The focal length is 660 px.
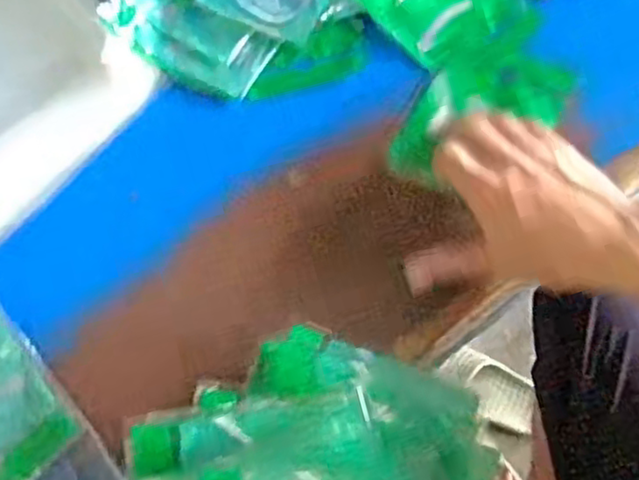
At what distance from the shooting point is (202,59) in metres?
0.548

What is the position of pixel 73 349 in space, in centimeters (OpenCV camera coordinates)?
(-16.3, 7.2, 49.3)

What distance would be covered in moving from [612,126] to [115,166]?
38.3 cm

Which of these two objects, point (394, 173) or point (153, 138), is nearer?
point (394, 173)

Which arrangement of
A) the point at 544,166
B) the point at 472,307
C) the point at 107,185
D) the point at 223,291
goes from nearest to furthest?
the point at 544,166 → the point at 472,307 → the point at 223,291 → the point at 107,185

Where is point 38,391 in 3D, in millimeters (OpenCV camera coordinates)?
(-180, 97, 480)

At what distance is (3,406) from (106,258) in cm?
11.7

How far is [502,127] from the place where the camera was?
42.5cm

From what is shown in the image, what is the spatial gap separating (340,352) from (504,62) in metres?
0.255

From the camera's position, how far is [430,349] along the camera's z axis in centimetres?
44.8

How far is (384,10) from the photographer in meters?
0.522

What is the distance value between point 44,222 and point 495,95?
35.0 cm

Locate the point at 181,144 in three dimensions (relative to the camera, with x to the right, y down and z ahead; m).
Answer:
(-0.108, -0.078, 0.550)

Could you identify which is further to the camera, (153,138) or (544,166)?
(153,138)

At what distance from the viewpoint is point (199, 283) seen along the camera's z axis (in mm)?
498

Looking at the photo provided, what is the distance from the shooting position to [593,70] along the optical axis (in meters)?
0.483

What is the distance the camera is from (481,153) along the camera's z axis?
404 millimetres

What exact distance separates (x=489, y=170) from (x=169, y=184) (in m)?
0.270

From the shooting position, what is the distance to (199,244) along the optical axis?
510mm

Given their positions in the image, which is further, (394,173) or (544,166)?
(394,173)

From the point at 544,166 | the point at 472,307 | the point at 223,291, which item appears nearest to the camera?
the point at 544,166

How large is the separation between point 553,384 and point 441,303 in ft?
0.901

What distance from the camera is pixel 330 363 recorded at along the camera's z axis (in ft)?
1.405
